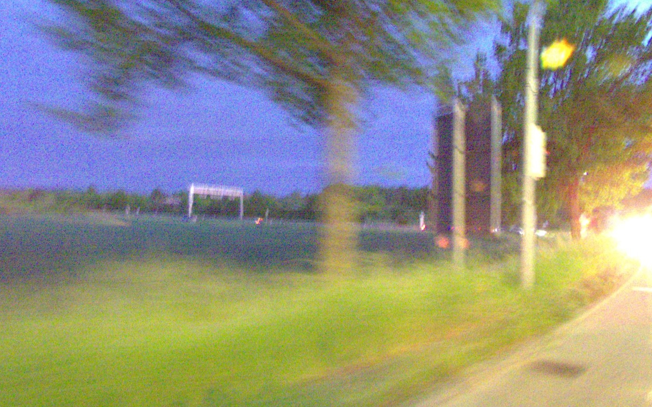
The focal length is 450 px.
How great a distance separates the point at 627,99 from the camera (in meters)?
18.8

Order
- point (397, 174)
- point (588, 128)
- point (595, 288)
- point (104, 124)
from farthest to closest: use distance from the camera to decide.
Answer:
1. point (588, 128)
2. point (595, 288)
3. point (104, 124)
4. point (397, 174)

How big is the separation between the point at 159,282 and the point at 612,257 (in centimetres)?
1543

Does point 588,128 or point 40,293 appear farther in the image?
point 588,128

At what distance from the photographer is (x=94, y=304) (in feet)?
43.8

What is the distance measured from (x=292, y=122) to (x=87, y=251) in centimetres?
2803

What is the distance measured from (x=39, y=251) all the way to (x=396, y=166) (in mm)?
33234

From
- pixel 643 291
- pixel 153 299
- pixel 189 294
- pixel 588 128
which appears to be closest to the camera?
pixel 643 291

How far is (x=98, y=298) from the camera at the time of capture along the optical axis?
14.2 metres

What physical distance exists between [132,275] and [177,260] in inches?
292

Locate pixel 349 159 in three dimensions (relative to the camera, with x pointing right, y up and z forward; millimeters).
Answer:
(293, 570, 6159)

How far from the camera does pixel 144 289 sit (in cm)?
1620

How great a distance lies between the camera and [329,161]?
234 inches

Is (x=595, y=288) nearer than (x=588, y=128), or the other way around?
(x=595, y=288)

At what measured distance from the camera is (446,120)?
35.7ft

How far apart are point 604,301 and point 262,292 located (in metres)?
11.2

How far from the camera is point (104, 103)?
6.25 metres

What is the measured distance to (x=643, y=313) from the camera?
8188 mm

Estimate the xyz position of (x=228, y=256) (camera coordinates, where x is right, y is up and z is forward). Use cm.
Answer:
(-687, -356, 3134)

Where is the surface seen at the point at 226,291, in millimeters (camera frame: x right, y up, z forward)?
(-3298, -2780, 14595)

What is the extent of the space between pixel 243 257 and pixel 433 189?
2115 centimetres

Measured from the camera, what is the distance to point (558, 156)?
21.1 meters

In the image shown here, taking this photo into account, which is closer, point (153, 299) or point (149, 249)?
point (153, 299)
